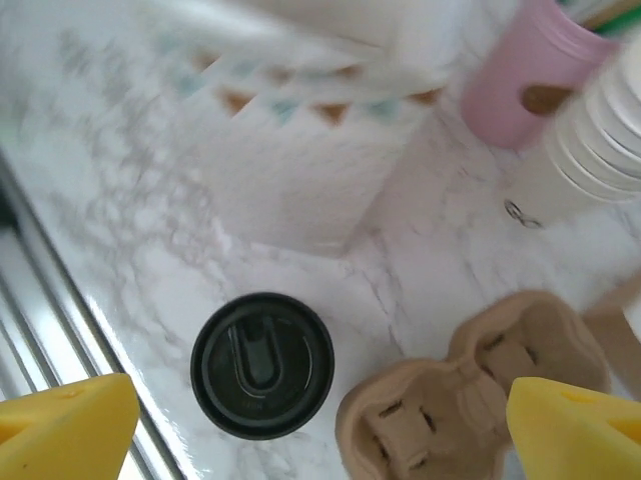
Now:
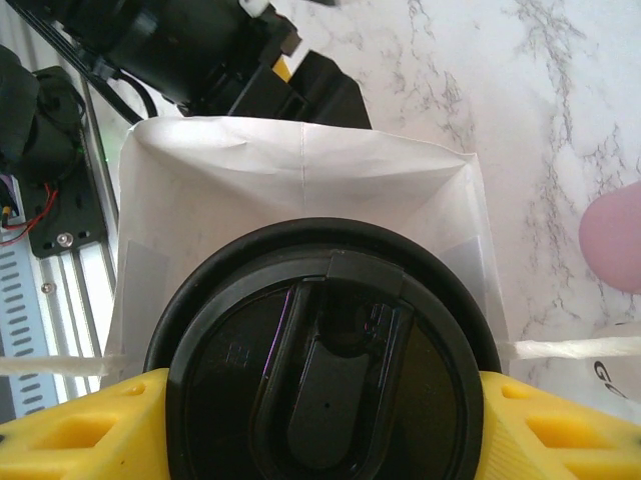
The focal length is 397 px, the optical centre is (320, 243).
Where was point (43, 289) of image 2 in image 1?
out of view
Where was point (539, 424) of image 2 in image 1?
on the gripper
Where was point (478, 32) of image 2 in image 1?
out of view
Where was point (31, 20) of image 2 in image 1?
out of view
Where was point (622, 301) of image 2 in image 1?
[511, 158]
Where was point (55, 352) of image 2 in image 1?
out of view
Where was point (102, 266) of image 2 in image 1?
[17, 250]
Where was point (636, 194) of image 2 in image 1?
[488, 57]
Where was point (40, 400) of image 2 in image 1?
out of view
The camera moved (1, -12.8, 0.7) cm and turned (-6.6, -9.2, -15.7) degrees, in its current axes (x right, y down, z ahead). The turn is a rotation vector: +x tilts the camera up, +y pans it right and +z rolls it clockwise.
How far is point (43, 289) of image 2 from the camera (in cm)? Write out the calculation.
Match in image 1: out of view, so can't triangulate
Depth ≈ 38.1 cm
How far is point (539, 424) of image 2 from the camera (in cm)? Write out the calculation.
Match in image 1: it moves with the camera, so can't triangulate
Depth ≈ 6.9 cm
